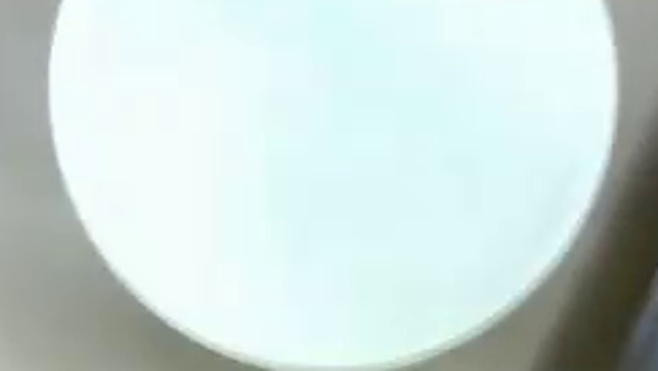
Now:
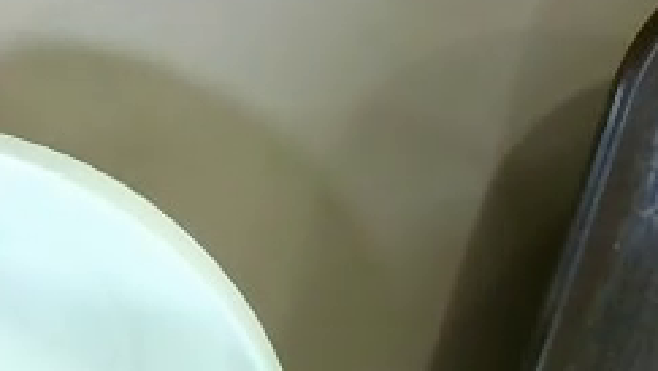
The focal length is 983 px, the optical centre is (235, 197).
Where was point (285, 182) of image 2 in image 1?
out of view
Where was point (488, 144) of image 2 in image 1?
out of view
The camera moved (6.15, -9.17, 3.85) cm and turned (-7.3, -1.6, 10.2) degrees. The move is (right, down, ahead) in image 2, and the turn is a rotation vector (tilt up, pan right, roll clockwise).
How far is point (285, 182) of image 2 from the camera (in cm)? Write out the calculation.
Same point in image 1: out of view, so can't triangulate
Depth by eye ~ 17.9 cm
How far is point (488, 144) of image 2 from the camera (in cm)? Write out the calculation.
Same point in image 1: out of view, so can't triangulate
Depth by eye ~ 17.4 cm
